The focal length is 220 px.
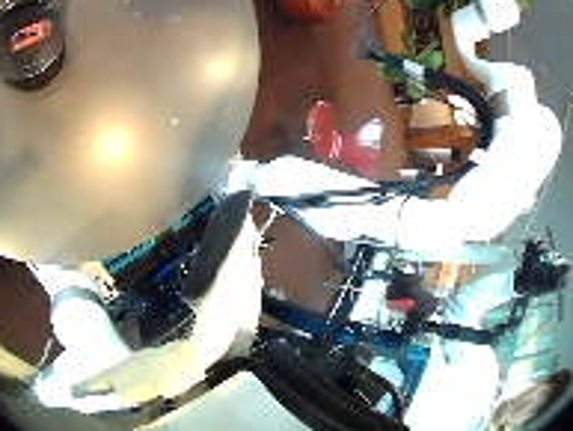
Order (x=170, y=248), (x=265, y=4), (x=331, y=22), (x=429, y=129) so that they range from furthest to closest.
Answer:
(x=429, y=129) > (x=331, y=22) > (x=265, y=4) > (x=170, y=248)

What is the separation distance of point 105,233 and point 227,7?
0.583m

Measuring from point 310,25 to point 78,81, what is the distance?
254.2cm

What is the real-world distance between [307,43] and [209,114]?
2.122 meters

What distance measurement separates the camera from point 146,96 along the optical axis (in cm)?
32.9

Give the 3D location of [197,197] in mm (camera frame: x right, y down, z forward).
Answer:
(-191, -29, 479)

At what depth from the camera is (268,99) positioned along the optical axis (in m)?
1.601

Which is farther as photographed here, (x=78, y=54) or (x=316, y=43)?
(x=316, y=43)

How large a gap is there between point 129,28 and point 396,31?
6.301 m

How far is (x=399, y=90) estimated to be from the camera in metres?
5.443

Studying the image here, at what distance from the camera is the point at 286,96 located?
1.757m

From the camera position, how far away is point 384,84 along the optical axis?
4.563 m

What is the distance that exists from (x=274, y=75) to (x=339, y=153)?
839 mm

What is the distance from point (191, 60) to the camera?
1.214ft

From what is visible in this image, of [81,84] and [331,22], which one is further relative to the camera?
[331,22]

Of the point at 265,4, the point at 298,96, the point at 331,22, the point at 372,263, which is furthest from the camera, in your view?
the point at 372,263

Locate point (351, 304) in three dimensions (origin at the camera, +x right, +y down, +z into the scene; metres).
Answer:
(0.880, 1.301, 3.242)

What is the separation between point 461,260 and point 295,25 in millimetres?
5387

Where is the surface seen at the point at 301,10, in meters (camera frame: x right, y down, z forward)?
(0.141, -1.612, 1.291)

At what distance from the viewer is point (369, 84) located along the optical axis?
3614 millimetres

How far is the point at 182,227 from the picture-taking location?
1.799 feet

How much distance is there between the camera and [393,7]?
340.7 cm

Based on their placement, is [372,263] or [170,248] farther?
[372,263]
